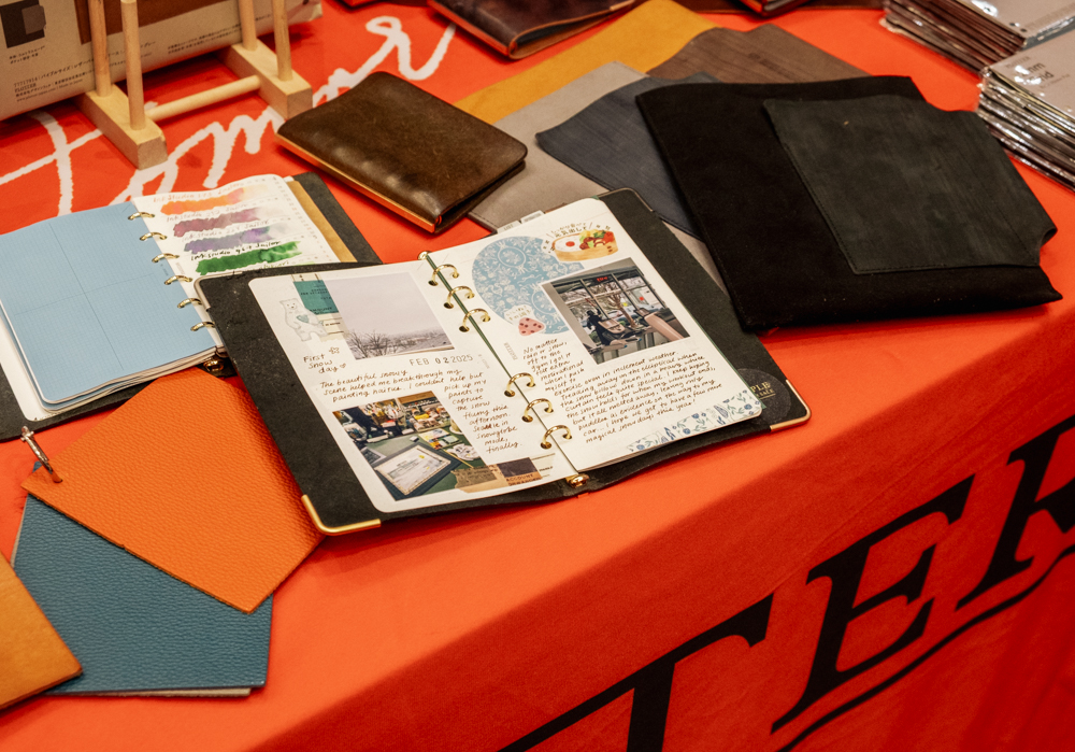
Please tell me the depth of the black leather pouch as seen from the camera. Answer in mm. Number only.

800

Does the orange leather swatch near x=188, y=487 fit in 60 mm of space side to side? Answer yes or no.

No

Any idea how far the black leather pouch near x=796, y=226 is from the black leather binder cover near x=339, y=474? Answer in mm. Number only.

302

Let me know the length of the black leather binder cover near x=339, y=474. Answer in mm. Number only.

248

Measure the width of the journal page with photo near x=592, y=335 from the image. Answer in mm. Number only.

103

What is the distance between the camera and the open leather binder near x=499, y=367? Answer in mm. Number only.

728

Which is the bigger of the two objects in reality, the journal page with photo near x=592, y=335 or the open leather binder near x=499, y=367?

open leather binder

